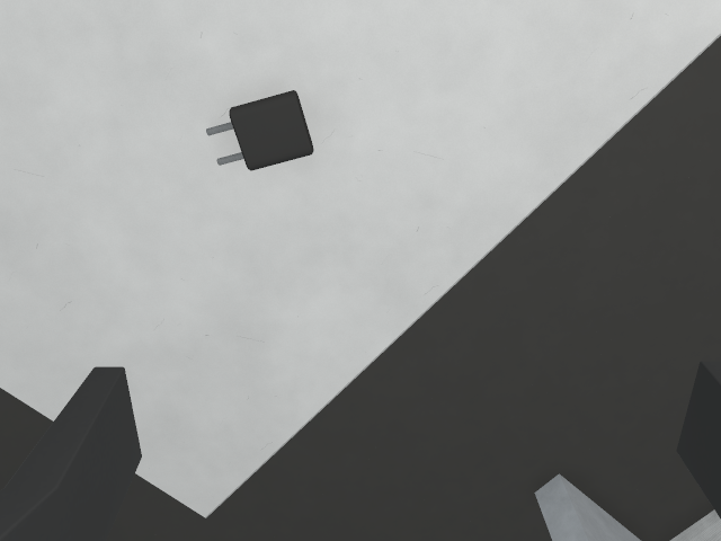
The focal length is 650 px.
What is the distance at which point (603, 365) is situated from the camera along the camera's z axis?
1437 millimetres

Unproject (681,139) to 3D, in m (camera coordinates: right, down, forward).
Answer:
(0.612, -0.251, 1.239)

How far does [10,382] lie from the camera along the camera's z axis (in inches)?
18.49

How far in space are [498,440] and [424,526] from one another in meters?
0.309

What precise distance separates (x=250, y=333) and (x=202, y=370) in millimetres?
48

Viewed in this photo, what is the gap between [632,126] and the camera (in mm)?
1228

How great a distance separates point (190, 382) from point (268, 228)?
134 millimetres

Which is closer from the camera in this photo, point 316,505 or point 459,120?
point 459,120

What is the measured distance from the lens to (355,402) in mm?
1464

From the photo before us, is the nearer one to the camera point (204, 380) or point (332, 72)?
point (332, 72)

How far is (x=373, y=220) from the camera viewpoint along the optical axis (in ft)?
1.396

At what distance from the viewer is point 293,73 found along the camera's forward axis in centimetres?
38.8

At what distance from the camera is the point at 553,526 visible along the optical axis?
57.38 inches

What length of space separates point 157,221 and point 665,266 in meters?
1.197

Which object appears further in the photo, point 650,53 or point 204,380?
point 204,380

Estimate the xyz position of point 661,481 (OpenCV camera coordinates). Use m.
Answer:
(0.729, 0.511, 1.571)

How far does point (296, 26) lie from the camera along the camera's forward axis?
1.239 ft
